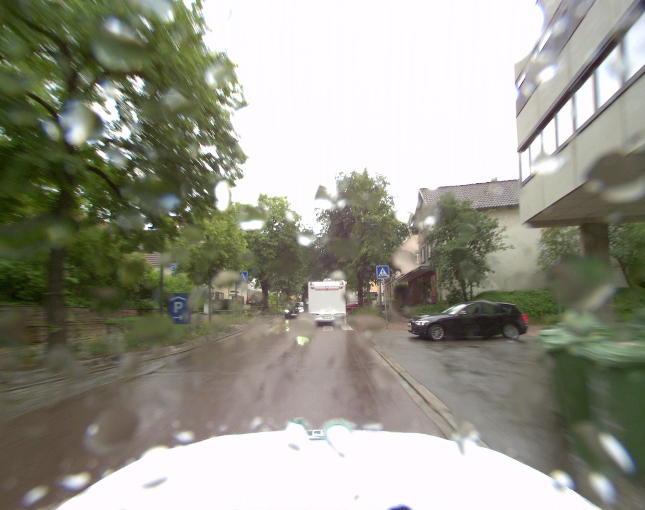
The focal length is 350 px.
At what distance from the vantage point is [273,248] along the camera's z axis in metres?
37.6

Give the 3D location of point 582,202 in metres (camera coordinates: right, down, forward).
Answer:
(10.35, -1.99, 14.51)

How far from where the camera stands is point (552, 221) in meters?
16.8

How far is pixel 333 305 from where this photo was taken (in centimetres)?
2024

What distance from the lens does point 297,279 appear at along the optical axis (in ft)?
158

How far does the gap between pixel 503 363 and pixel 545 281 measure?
2103 cm

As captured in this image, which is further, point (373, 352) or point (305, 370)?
point (373, 352)

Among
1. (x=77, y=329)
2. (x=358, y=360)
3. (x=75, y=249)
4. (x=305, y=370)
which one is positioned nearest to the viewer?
(x=305, y=370)

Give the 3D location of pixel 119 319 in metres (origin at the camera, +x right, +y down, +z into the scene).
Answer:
(-10.02, 3.17, 16.83)

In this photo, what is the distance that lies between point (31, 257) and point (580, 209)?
22416 mm

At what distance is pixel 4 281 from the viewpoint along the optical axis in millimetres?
12032

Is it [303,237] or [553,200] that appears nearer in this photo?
[553,200]

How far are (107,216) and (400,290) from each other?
31.7 m

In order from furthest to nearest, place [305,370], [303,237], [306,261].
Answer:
[306,261], [303,237], [305,370]

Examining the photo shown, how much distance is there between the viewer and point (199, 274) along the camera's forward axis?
739 inches

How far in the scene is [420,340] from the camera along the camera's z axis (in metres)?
12.3

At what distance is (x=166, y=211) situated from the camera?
33.7 feet

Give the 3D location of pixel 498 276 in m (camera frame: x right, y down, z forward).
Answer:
(12.80, 1.64, 25.84)

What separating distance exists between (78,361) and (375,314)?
17142 millimetres

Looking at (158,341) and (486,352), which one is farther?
(158,341)

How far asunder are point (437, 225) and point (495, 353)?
16080 mm

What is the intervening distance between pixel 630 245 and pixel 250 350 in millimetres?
23580

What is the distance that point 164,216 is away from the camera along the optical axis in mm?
11462
